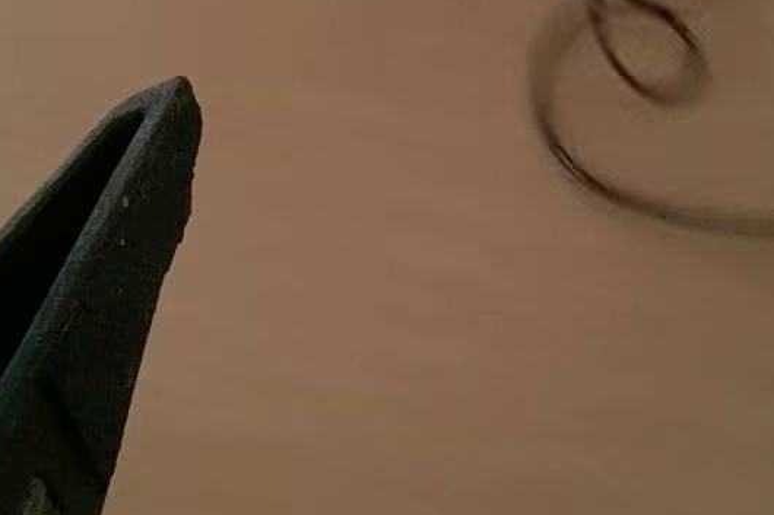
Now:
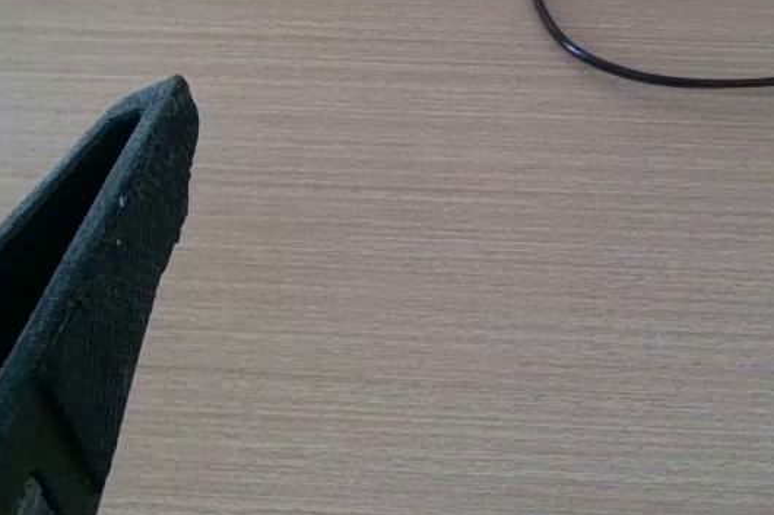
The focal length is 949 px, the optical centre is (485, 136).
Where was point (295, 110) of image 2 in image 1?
[295, 190]
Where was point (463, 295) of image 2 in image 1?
[437, 399]
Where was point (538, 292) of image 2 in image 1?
[510, 405]
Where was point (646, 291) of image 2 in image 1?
[615, 418]
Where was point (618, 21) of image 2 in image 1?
[617, 146]
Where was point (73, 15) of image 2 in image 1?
[90, 66]
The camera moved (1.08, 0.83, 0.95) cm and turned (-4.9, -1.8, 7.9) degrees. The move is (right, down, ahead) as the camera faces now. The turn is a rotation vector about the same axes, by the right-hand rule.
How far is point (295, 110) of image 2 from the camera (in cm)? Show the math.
Same point in image 1: (295, 190)
Lens distortion: small
Without the rotation = (295, 190) rotated by (4.9, 1.8, -7.9) degrees = (330, 132)
Shift in x = 330 − 295 = 35 px
Pixels from centre = 330 − 485 = -155 px
Depth = (focal length × move right − pixels from centre × move ahead) ÷ shift = (949 × 1.08 − (-155) × 0.95) ÷ 35 = (1024.92 − (-147.25)) ÷ 35 = 1172.17 ÷ 35 = 33.5 cm
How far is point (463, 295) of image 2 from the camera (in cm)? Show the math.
Same point in image 1: (437, 399)
Lens distortion: small
Without the rotation = (437, 399) rotated by (4.9, 1.8, -7.9) degrees = (498, 316)
Shift in x = 498 − 463 = 35 px
Pixels from centre = 498 − 485 = 13 px
Depth = (focal length × move right − pixels from centre × move ahead) ÷ shift = (949 × 1.08 − 13 × 0.95) ÷ 35 = (1024.92 − 12.35) ÷ 35 = 1012.57 ÷ 35 = 28.9 cm
